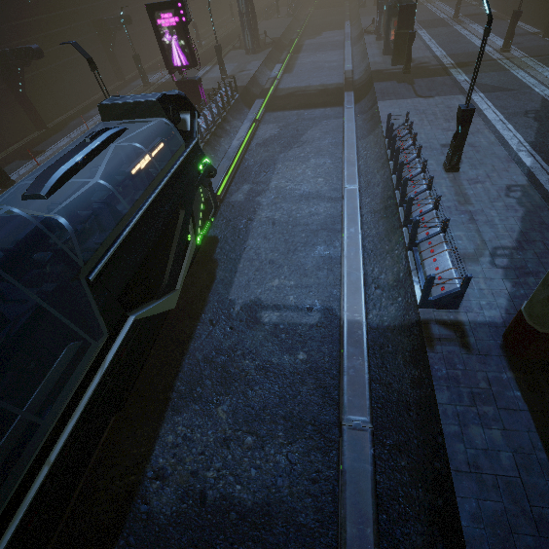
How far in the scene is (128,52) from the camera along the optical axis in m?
33.7

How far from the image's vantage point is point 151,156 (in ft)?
26.8

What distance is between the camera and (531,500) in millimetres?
5314

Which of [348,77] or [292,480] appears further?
[348,77]

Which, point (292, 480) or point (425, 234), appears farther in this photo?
point (425, 234)

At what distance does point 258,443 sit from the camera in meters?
7.70

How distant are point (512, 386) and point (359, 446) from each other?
3.60m

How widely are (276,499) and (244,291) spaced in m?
6.24

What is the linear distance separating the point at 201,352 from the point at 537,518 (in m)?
8.33

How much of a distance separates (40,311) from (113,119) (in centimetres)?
674

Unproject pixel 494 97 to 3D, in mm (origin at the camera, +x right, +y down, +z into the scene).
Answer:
(12766, -10220, 17328)

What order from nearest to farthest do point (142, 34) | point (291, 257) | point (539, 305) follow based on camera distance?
point (539, 305) < point (291, 257) < point (142, 34)

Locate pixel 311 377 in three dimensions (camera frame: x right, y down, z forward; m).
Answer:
(1.03, 2.85, 8.65)

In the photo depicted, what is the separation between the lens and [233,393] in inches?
341

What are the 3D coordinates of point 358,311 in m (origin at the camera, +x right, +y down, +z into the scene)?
(2.48, 1.09, 9.02)

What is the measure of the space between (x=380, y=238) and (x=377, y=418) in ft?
21.5

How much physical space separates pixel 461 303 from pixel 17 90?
29780 mm

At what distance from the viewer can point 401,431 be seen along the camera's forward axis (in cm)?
711

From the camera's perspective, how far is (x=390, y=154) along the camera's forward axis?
1364 centimetres

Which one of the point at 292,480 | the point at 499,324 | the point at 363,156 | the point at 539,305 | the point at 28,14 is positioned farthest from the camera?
the point at 28,14

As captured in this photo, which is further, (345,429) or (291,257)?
(291,257)

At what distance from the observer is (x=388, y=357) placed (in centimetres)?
844

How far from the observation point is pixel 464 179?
12206mm
